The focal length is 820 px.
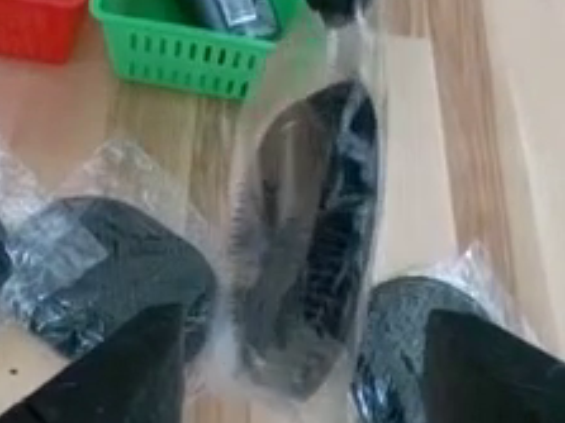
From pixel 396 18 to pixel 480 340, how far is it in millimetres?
411

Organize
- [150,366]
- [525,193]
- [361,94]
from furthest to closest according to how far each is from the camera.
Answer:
[525,193] > [361,94] > [150,366]

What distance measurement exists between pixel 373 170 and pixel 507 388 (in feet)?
0.310

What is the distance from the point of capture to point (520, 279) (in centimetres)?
40.1

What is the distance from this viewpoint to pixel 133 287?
13.75 inches

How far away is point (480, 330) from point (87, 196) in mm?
302

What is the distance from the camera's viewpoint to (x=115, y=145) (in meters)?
0.395

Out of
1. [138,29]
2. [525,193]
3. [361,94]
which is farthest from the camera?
[525,193]

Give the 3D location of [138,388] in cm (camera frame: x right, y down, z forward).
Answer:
(-1.4, 1.7, 7.8)

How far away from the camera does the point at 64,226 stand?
0.363 m

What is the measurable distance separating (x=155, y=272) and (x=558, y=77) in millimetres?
269

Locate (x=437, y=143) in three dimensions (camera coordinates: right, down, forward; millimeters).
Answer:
(80, -36, 437)

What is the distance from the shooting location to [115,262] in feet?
1.166

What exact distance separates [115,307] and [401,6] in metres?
0.260

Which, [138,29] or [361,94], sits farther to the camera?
[138,29]

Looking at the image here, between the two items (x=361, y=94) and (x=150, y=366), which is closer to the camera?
(x=150, y=366)

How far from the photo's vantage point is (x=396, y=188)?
0.415 m

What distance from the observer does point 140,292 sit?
34.9 cm

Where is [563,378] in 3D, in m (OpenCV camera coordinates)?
(0.028, 0.016, 0.084)

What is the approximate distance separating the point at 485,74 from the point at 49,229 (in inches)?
10.21

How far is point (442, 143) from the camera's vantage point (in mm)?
438

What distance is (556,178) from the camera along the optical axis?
1.447ft

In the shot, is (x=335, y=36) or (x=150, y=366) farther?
(x=335, y=36)
